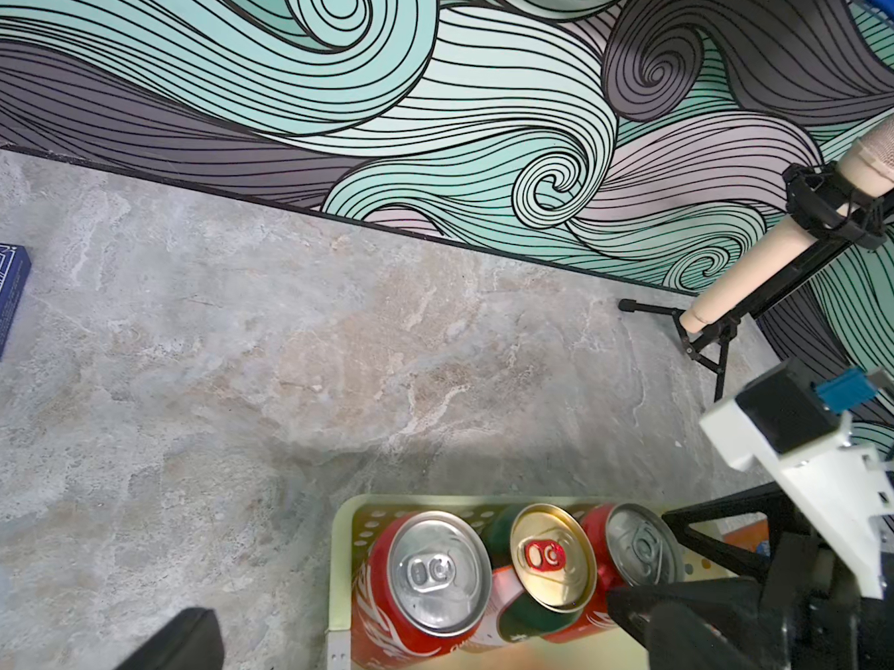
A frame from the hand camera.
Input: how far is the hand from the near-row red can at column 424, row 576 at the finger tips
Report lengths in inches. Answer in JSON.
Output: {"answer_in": 4.9}
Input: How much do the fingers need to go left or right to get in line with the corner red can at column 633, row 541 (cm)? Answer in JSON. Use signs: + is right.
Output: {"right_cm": 11.9}
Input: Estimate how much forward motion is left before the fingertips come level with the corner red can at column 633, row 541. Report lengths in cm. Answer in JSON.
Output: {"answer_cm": 13.2}
